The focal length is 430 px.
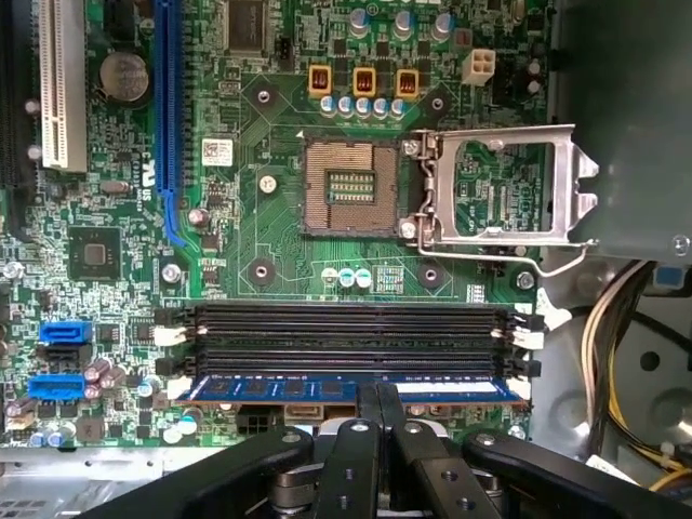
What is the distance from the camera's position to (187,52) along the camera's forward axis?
0.589ft

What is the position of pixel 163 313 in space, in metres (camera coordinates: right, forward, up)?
(-0.073, 0.169, -0.019)

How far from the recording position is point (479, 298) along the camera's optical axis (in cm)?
19.4

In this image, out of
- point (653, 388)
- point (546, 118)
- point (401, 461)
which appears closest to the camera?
point (401, 461)

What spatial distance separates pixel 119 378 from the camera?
18.8 centimetres

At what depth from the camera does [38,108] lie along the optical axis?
16.8cm

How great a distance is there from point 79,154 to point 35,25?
0.053 meters

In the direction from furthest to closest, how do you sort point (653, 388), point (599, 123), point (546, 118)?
1. point (653, 388)
2. point (546, 118)
3. point (599, 123)

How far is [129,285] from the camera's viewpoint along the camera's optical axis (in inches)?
7.32

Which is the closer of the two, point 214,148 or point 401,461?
point 401,461

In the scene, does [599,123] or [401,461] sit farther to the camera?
[599,123]

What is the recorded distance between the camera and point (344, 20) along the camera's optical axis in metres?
0.181

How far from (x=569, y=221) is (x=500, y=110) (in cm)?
5.8

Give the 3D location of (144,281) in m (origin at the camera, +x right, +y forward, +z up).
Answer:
(-0.089, 0.186, -0.007)

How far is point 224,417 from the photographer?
0.630 ft

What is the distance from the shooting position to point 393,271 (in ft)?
0.625

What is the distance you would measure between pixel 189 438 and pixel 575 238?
0.617 ft

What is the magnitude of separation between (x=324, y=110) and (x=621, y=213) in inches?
4.80

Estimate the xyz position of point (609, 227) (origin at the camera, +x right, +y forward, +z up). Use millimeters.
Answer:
(99, 159, 14)

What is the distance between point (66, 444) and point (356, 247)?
157 millimetres

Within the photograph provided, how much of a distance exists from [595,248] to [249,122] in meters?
0.151

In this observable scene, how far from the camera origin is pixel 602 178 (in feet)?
0.535

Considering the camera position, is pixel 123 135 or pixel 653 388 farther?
pixel 653 388
